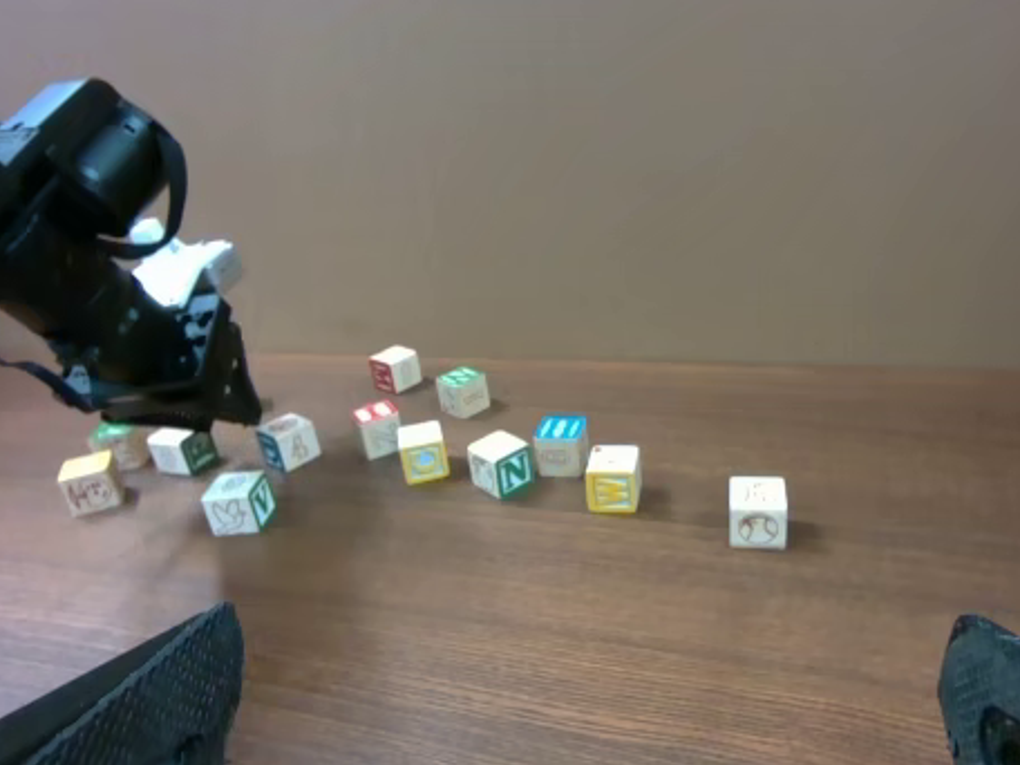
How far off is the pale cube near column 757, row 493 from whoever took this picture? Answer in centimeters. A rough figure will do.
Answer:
40
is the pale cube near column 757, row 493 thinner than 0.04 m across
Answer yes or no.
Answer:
yes
